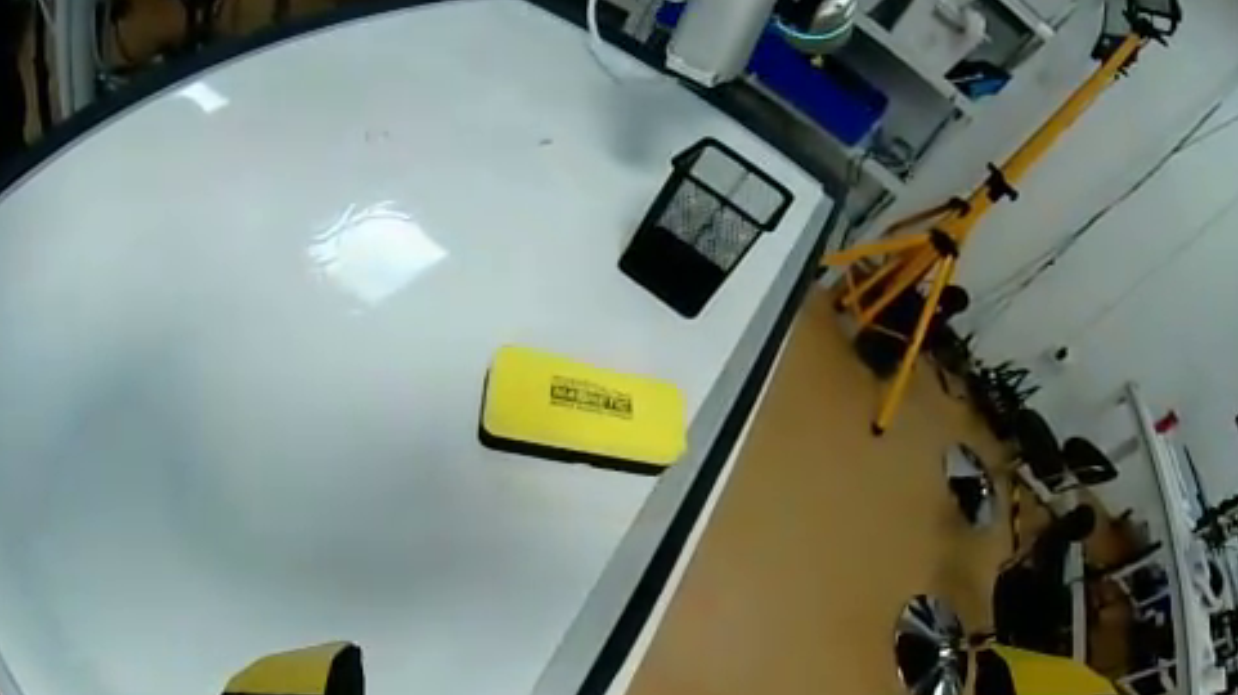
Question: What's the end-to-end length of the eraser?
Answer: roughly 10.9 cm

